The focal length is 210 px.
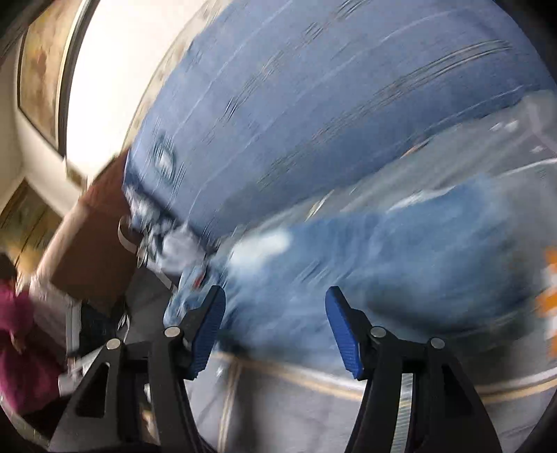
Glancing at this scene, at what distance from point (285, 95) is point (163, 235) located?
0.529 m

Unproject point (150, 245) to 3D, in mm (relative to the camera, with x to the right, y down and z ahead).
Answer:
(-395, 36, 591)

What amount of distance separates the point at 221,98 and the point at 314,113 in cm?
19.6

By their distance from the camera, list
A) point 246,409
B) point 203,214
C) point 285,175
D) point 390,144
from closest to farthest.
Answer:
1. point 246,409
2. point 390,144
3. point 285,175
4. point 203,214

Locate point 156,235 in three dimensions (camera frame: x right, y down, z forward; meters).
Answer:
(-0.381, 0.004, 0.606)

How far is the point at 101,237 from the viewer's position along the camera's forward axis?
0.599m

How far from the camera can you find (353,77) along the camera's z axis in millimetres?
262

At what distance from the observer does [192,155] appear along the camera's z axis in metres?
0.482

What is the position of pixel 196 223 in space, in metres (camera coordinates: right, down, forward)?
(-0.239, -0.031, 0.614)

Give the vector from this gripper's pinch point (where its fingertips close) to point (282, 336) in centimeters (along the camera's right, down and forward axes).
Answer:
(0.7, 9.4, 12.0)

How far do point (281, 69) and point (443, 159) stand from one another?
297 millimetres

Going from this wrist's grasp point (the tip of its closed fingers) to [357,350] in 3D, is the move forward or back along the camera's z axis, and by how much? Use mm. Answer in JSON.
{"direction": "back", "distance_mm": 60}

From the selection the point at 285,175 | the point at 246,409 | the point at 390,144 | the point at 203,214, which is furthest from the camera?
the point at 203,214

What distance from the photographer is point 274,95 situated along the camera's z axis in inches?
13.03

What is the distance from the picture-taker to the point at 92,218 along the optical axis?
59.1 centimetres

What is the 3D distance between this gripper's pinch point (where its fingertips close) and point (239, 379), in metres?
0.214

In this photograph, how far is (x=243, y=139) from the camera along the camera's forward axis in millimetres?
409

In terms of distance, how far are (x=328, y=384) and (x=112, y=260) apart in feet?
2.559

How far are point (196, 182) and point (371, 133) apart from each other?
0.431 m

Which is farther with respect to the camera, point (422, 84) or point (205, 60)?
point (205, 60)

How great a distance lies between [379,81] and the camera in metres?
0.246

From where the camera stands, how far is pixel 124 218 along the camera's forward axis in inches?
25.65

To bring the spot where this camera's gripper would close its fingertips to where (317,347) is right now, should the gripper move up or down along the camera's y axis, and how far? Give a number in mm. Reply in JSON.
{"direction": "down", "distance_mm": 88}

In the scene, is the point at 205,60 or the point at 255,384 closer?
the point at 255,384

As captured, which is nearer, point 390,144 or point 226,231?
point 390,144

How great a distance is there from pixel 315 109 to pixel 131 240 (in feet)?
2.341

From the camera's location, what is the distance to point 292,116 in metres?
0.345
